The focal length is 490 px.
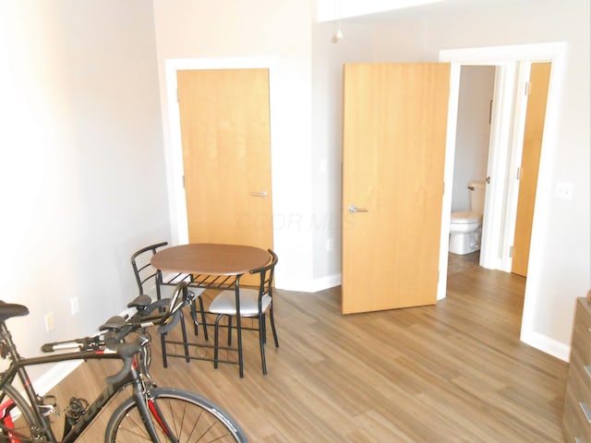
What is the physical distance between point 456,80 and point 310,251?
6.08 ft

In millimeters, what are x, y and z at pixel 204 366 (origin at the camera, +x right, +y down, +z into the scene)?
(-608, 972, 3273)

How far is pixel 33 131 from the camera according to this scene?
115 inches

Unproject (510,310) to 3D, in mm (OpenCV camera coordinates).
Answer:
(1779, 738, 4059)

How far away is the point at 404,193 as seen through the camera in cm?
389

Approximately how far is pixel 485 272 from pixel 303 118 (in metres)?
2.42

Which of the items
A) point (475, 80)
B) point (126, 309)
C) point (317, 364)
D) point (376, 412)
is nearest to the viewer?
point (376, 412)

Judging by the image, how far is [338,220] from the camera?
14.6 ft

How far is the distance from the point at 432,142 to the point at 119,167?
2.44 m

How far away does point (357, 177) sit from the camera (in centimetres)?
380

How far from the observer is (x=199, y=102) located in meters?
4.25

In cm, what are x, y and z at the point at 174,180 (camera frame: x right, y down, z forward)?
(-110, -38, 448)

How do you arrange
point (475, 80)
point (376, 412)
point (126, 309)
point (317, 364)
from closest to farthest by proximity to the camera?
point (376, 412)
point (317, 364)
point (126, 309)
point (475, 80)

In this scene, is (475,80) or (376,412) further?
(475,80)

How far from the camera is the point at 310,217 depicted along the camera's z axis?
4309 mm

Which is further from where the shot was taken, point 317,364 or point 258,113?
point 258,113

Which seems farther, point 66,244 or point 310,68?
point 310,68

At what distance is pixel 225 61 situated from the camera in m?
4.12

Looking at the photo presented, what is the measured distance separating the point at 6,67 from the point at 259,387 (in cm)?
234

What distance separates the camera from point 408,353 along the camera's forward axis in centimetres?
340

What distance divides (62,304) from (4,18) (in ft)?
5.65

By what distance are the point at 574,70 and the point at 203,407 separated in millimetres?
2830

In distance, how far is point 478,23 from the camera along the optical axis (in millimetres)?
3504
